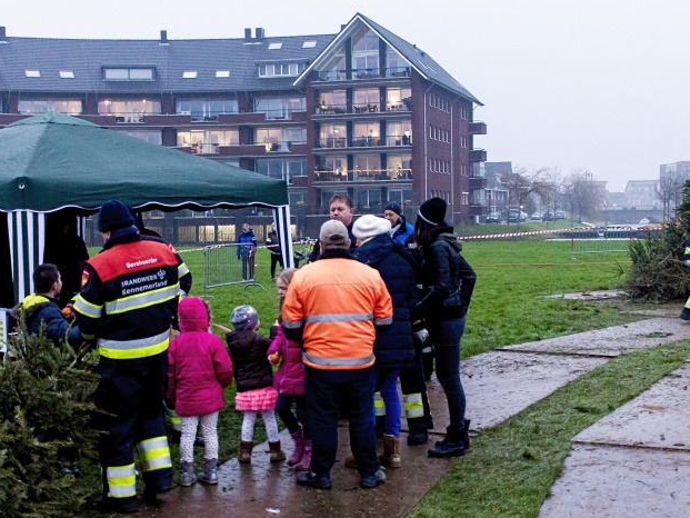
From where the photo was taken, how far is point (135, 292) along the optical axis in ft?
20.4

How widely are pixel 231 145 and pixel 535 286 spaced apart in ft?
167

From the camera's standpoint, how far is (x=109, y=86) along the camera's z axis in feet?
232

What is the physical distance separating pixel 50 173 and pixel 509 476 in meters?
5.05

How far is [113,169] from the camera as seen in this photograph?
9.85 meters

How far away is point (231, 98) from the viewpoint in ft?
236

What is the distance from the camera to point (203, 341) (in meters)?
6.88

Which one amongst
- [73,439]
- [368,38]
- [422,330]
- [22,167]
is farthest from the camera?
[368,38]

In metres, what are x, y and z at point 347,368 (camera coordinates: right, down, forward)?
(0.01, 0.69, 6.53)

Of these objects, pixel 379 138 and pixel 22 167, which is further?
pixel 379 138

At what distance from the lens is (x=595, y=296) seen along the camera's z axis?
772 inches

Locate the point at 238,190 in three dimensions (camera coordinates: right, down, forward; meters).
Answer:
(-1.10, -0.70, 10.57)

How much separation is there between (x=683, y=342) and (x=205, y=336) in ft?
25.2

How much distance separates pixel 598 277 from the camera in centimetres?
2538

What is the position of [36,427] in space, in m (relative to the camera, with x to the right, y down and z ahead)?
(-1.77, 0.97, 5.83)

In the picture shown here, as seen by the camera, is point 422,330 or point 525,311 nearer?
point 422,330

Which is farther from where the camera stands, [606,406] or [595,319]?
[595,319]

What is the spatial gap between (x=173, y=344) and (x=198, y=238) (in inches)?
2437

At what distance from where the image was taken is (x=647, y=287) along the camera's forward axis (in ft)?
60.2

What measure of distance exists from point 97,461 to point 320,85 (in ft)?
206

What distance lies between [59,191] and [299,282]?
11.5 ft

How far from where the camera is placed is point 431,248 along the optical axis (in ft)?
24.3

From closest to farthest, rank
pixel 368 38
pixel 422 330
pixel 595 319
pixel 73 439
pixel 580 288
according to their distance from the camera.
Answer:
pixel 73 439, pixel 422 330, pixel 595 319, pixel 580 288, pixel 368 38
